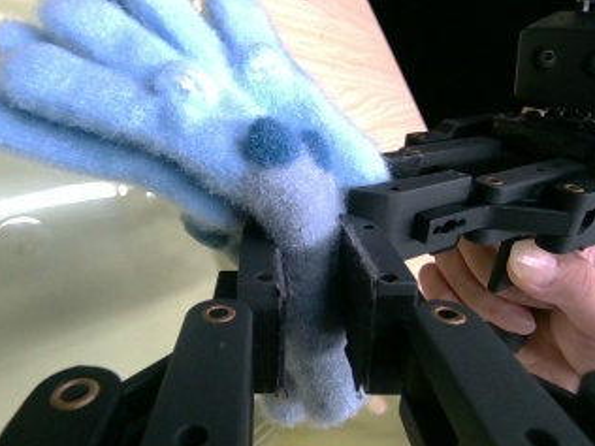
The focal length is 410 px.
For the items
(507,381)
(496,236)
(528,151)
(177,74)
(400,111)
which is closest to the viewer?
(507,381)

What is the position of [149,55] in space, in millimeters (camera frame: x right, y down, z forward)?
(-31, -35, 84)

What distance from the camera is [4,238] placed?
0.516 ft

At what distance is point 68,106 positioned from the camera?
77 mm

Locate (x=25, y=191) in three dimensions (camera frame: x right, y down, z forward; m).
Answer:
(-0.117, -0.014, 0.169)

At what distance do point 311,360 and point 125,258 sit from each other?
0.14m

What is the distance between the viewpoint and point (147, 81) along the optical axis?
3.23 inches

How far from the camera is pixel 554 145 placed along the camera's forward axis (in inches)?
5.95

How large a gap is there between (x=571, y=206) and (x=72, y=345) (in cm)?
18.7

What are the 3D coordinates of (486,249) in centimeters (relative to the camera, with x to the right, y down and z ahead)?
(7.2, 1.0, 16.1)

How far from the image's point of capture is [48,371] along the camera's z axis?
15.4 cm

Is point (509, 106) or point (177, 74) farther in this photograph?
point (509, 106)

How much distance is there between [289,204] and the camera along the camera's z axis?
8.7 centimetres

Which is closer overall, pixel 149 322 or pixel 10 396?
pixel 10 396

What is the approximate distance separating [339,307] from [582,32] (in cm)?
14.8

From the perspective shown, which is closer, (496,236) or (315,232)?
(315,232)

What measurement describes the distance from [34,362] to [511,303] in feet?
0.62

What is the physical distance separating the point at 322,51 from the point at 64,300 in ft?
1.26

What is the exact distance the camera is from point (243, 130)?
3.48 inches

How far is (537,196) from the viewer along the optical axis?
0.427 ft

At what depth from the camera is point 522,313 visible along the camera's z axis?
169mm

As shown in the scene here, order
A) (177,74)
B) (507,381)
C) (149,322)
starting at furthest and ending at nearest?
(149,322) > (177,74) > (507,381)
